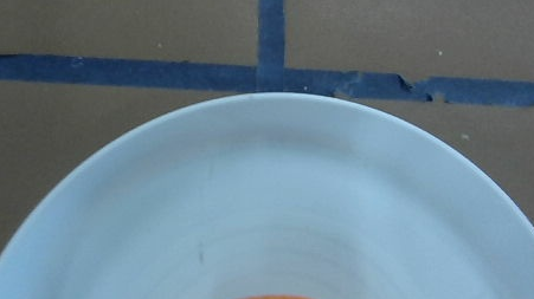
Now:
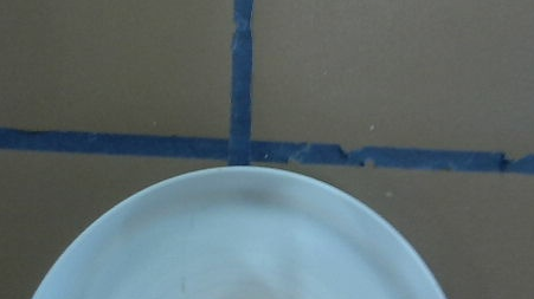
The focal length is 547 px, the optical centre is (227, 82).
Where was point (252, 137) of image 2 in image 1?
[287, 64]
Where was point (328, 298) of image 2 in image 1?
[395, 271]
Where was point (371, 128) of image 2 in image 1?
[439, 54]
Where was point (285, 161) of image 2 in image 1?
[331, 94]
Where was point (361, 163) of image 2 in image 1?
[428, 98]
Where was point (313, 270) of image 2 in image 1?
[374, 234]
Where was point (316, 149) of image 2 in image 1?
[371, 80]
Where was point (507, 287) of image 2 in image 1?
out of view
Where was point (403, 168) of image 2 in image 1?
[482, 104]
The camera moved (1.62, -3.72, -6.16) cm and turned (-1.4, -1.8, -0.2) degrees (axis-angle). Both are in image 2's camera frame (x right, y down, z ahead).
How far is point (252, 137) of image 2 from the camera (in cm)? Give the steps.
In image 1: (287, 64)
Lens distortion: small
Corrected for the turn = (287, 64) rotated by (1.4, 1.8, 0.2) degrees = (305, 51)
Parallax in y = 51 - 137 = -86 px
Pixels from centre = 51 - 82 = -31 px
Depth = (focal length × move down - pixels from centre × move ahead) / parallax = (547 × (-3.72) - (-31) × (-6.16)) / (-86) = (-2034.84 - 190.96) / (-86) = -2225.8 / (-86) = 25.9 cm
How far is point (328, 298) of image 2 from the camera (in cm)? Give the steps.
In image 1: (395, 271)
Lens distortion: small
Corrected for the turn = (395, 271) rotated by (1.4, 1.8, 0.2) degrees = (412, 259)
Parallax in x = 412 - 328 = 84 px
Pixels from centre = 412 - 227 = 185 px
Depth = (focal length × move right - pixels from centre × move ahead) / parallax = (547 × 1.62 - 185 × (-6.16)) / 84 = (886.14 - (-1139.6)) / 84 = 2025.74 / 84 = 24.1 cm
